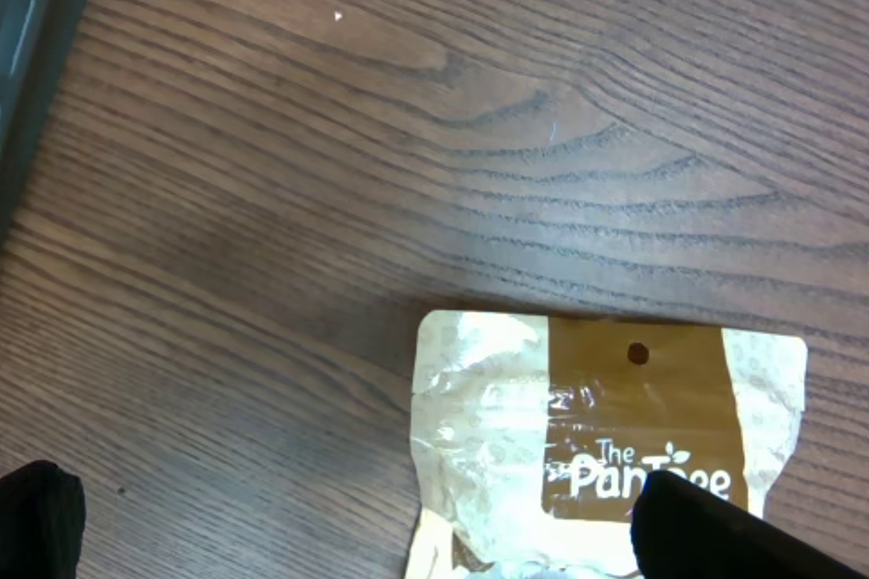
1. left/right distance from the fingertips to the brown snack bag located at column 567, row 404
right 0.071 m
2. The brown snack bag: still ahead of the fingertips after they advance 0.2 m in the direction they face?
no
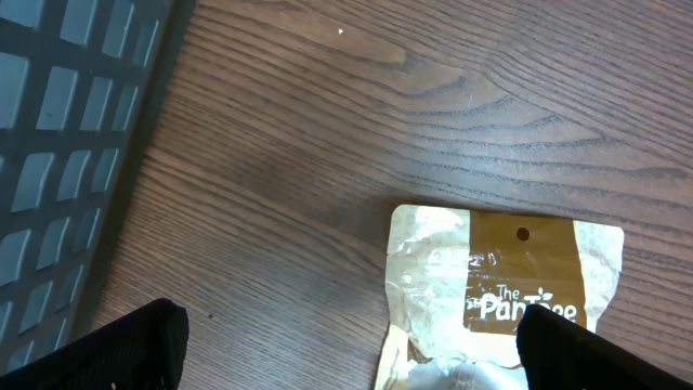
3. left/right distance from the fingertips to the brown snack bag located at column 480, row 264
right 0.072 m
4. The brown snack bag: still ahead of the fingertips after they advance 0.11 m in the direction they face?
no
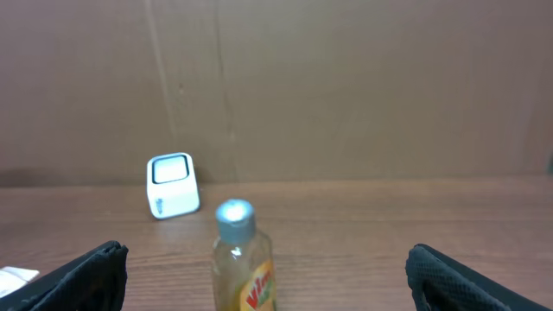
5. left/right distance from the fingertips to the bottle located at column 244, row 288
left 0.025 m
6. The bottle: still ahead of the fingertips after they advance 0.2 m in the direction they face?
no
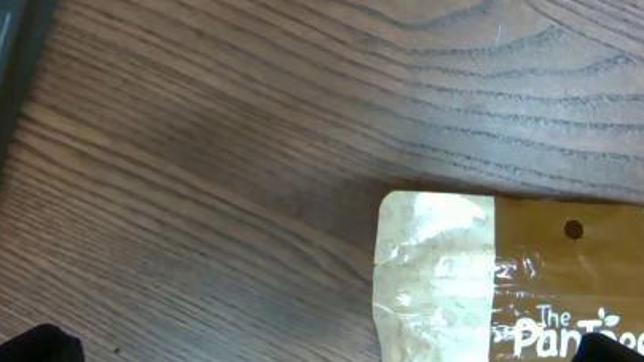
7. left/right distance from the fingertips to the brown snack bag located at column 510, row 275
right 0.071 m
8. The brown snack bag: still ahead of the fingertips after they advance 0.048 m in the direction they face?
yes
